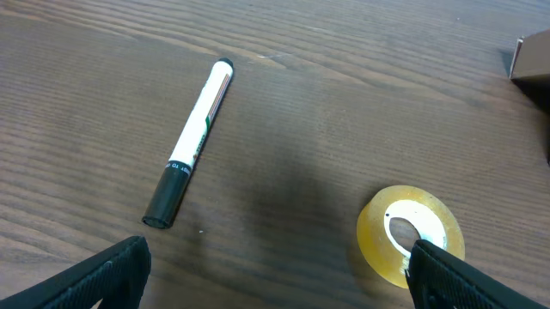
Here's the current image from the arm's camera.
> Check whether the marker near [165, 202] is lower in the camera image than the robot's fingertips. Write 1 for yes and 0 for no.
0
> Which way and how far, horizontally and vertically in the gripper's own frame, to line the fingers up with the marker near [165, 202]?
6.3 cm to the left / 2.2 cm down
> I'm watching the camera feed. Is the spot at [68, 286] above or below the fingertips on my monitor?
below
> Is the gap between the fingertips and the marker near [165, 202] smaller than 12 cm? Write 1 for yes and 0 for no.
1
